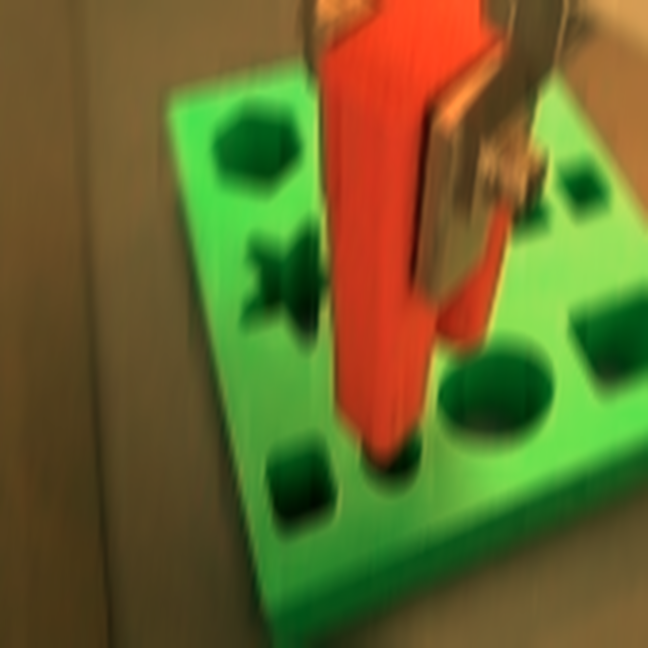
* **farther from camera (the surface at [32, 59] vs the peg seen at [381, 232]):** the surface at [32, 59]
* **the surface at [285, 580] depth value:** 0.23 metres
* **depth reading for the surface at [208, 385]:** 0.32 metres
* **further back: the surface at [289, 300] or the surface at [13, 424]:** the surface at [289, 300]
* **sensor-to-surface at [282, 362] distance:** 0.27 metres
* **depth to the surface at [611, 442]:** 0.25 metres
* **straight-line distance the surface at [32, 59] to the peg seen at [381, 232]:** 0.36 metres
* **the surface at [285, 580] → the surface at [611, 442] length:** 0.15 metres
